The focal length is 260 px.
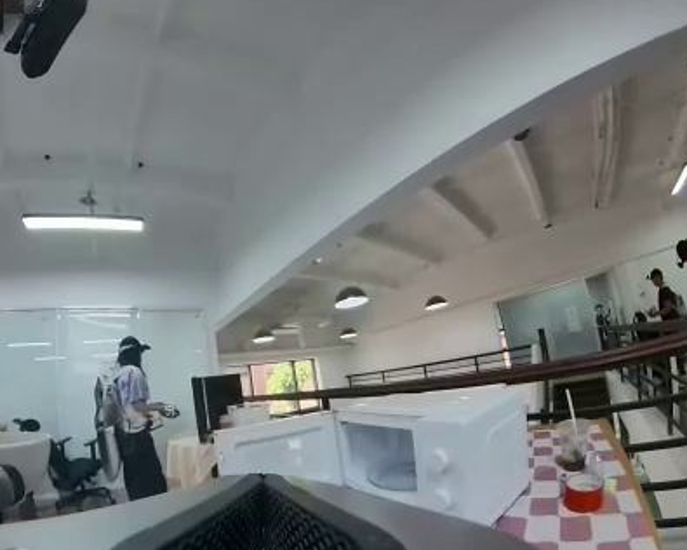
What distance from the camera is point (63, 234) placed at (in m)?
2.44

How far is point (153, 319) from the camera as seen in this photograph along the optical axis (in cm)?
295.8

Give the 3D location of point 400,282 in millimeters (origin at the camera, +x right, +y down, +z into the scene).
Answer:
(1550, 188, 7399)

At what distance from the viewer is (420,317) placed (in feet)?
22.88

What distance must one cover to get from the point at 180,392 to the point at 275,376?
3559 mm

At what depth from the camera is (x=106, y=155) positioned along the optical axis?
7.036 feet

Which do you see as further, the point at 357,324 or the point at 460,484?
the point at 357,324

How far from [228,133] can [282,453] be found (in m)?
3.15

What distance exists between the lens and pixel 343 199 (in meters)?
2.02

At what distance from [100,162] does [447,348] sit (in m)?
7.41

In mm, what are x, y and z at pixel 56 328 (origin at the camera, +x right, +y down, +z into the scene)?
(-3518, 452, 1999)

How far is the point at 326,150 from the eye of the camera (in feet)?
7.15

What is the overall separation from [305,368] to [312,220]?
5.49m

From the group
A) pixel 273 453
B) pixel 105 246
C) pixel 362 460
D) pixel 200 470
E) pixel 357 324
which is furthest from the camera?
pixel 357 324

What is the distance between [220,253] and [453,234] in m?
4.84

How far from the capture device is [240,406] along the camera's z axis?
5.984ft

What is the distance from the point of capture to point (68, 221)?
1.65m

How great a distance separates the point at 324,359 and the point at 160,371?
470.1 cm

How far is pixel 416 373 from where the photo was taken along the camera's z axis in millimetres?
6564

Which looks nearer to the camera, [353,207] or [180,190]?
[353,207]

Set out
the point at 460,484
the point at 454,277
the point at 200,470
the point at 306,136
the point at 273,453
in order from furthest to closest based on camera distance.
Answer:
1. the point at 454,277
2. the point at 306,136
3. the point at 200,470
4. the point at 273,453
5. the point at 460,484

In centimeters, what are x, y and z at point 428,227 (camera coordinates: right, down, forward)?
(172.6, -98.4, 560.1)

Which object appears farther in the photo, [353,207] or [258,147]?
[258,147]
